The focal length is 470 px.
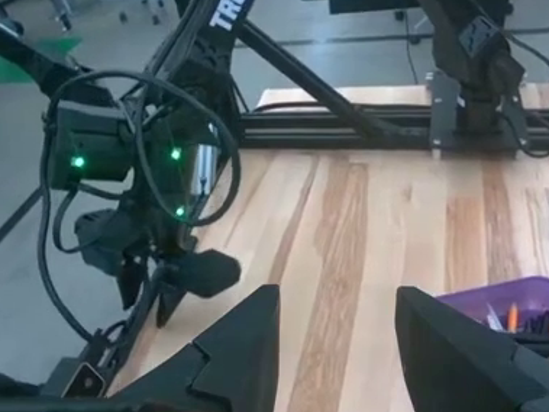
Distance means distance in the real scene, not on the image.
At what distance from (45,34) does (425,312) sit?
4630 mm

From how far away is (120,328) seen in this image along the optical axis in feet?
1.720

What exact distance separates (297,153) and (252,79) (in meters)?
2.033

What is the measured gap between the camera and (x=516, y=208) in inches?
21.56

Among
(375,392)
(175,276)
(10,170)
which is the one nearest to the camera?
(375,392)

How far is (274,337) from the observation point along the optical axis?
0.091 m

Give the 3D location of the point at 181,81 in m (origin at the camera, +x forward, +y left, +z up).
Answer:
(0.420, 0.081, 0.108)

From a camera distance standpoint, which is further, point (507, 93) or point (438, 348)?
point (507, 93)

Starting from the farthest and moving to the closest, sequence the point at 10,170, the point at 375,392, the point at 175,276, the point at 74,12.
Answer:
1. the point at 74,12
2. the point at 10,170
3. the point at 175,276
4. the point at 375,392

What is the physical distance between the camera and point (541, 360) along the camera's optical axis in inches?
2.65

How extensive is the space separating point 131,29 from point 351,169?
357.3 cm

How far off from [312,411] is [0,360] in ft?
5.148

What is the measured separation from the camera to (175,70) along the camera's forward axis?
1.357 ft

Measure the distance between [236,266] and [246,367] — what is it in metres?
0.408

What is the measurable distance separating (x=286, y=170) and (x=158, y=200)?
275 mm

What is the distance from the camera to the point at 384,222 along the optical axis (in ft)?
1.875

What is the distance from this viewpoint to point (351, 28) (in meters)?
3.154

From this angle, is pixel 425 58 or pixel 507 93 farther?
pixel 425 58

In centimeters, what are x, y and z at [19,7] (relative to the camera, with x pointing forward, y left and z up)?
(471.9, 247.4, 192.0)

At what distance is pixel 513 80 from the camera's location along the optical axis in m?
0.582

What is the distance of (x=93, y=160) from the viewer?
0.421m

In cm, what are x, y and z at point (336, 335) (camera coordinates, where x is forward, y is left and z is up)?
(46.8, -6.3, -13.1)

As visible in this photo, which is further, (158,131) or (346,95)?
(346,95)
